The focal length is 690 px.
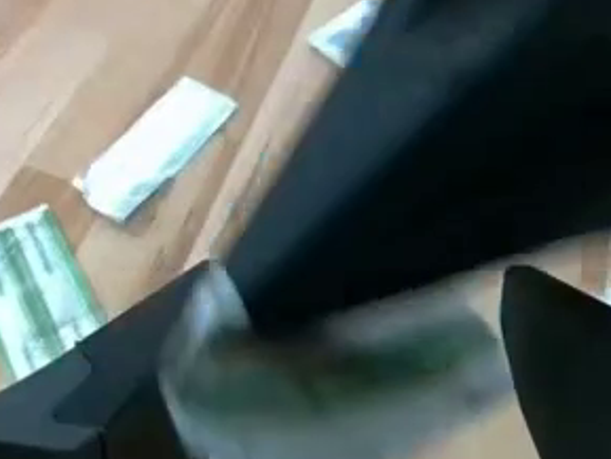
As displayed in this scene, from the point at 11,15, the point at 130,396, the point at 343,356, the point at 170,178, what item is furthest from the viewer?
the point at 11,15

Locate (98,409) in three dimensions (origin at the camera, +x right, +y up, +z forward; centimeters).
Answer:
(-1.9, -1.6, 6.3)

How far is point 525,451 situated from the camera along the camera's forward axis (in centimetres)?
26.2

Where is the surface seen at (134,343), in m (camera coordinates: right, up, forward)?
(-0.019, -0.012, 0.076)

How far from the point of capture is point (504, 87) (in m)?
0.074

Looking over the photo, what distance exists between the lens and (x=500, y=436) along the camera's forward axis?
0.264 metres

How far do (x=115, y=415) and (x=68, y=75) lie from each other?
1.024 ft

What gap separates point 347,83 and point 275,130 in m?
0.250

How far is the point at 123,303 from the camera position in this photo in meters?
0.280

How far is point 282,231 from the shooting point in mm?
78

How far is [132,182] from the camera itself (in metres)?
0.310

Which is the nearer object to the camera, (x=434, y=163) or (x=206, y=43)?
(x=434, y=163)

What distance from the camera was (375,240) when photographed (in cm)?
7.8

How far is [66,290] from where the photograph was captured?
280mm

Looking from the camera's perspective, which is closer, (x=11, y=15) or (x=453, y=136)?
(x=453, y=136)

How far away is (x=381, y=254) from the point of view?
79 mm

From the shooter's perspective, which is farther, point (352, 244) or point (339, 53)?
point (339, 53)

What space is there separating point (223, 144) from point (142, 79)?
0.059 m

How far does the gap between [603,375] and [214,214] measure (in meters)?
0.240

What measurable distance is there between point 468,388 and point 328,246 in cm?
3.0

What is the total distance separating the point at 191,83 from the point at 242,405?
0.949ft

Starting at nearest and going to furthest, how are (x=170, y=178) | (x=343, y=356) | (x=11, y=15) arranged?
(x=343, y=356) < (x=170, y=178) < (x=11, y=15)

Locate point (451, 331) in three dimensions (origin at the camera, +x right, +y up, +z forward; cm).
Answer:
(2.0, -1.4, 9.5)
